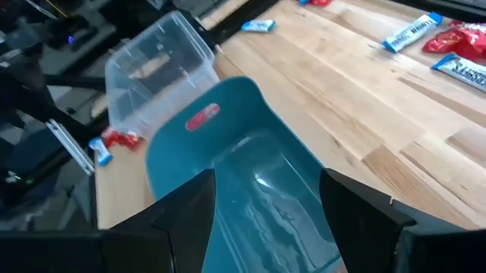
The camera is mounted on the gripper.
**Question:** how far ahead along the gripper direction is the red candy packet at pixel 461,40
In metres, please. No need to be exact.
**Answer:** 0.28 m

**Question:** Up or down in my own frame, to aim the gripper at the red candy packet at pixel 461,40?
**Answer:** up

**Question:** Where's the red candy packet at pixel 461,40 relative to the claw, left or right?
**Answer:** right

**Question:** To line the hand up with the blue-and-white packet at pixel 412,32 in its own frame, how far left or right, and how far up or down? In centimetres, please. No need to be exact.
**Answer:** 26 cm right, then 7 cm up

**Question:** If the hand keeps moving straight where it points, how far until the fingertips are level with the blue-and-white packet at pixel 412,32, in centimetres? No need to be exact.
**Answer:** 34 cm

